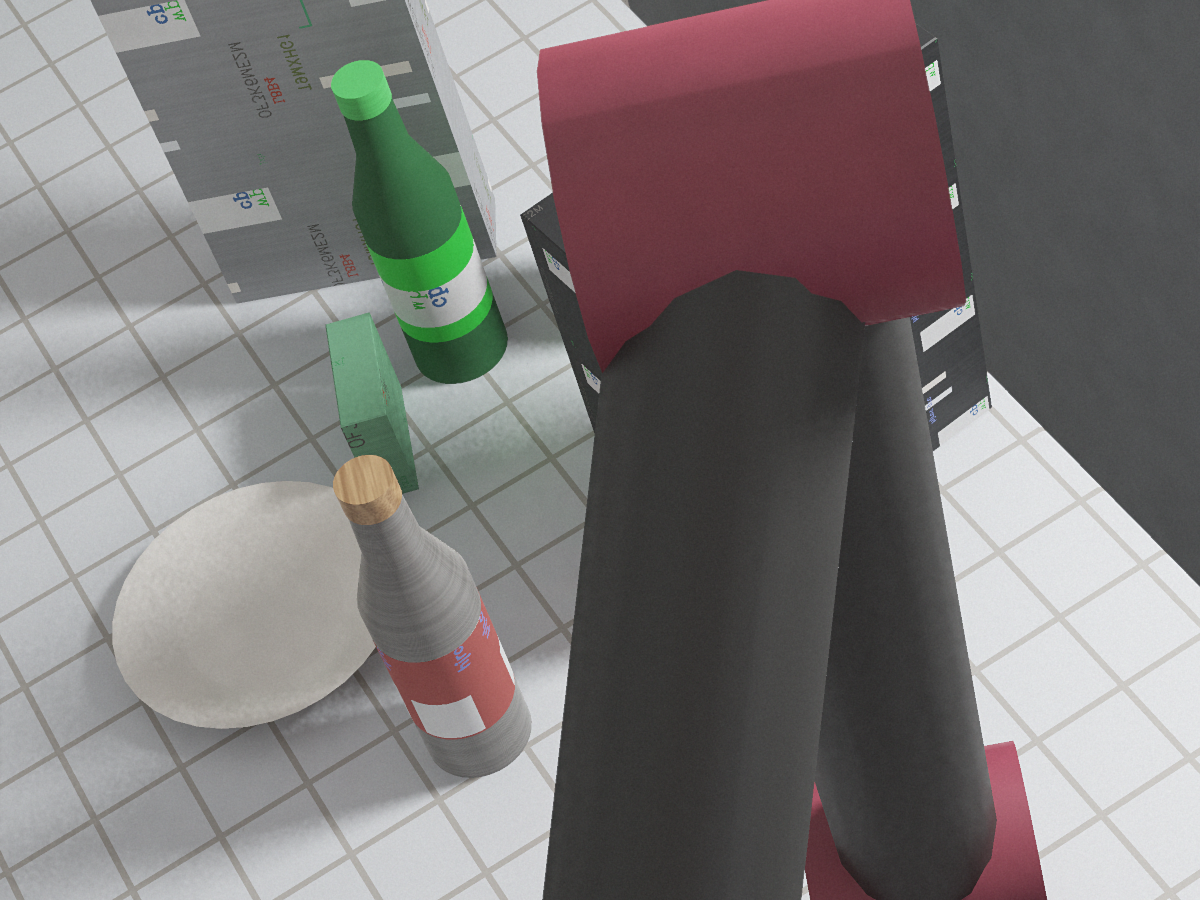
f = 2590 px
> Out of the bottle at pixel (431, 629) and the plate at pixel (244, 608), which is closer in?
The bottle.
> the surface at (901, 187) vs the surface at (346, 179), which is further away
The surface at (346, 179).
> Give me the depth of the box at pixel (370, 397). Use feet.
About 4.9 feet.
> Not the pixel distance, the real one: how far is the box at pixel (370, 397) from the surface at (901, 187), in feet?
About 2.8 feet.
